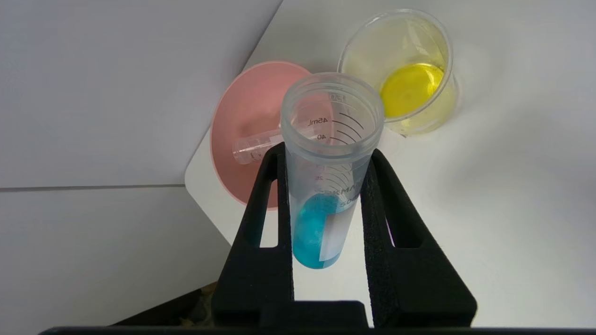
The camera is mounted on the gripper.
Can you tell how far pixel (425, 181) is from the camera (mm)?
Somewhere near 306 mm.
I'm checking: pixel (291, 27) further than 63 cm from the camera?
no
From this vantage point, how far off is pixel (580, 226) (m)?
The camera is 0.245 m from pixel (580, 226).
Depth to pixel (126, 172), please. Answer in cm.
38.3 cm.
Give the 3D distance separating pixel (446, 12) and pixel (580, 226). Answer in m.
I get 0.224 m.
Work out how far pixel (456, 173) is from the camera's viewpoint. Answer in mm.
Around 293 mm.
